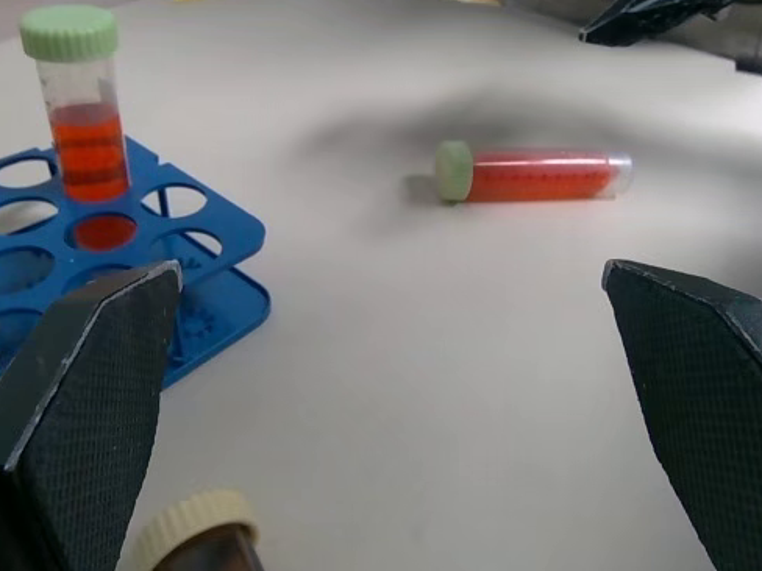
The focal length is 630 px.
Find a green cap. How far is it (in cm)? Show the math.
Pixel: (56, 31)
Opposite edges: (21, 33), (117, 33)
Apparent span = 117 - 21 = 96 px
Physical span ≈ 3.2 cm
Distance from the camera = focal length * physical span / apparent span = 630 * 3.2 / 96 = 21.0 cm
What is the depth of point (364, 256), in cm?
30.5
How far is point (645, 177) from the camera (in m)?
0.39
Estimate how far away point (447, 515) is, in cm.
19.7
